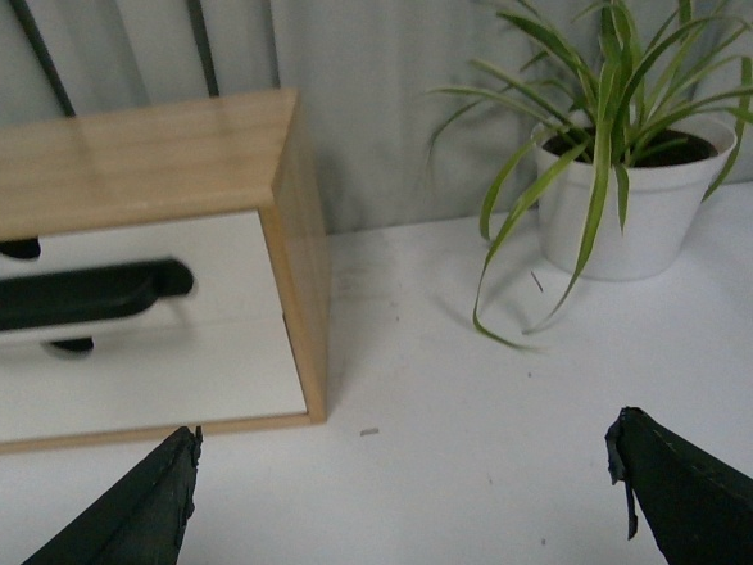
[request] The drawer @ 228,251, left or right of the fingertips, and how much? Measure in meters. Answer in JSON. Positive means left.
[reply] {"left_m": 0.080}
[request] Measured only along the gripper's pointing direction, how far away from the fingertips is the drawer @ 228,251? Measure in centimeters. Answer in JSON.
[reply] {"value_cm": 22.0}
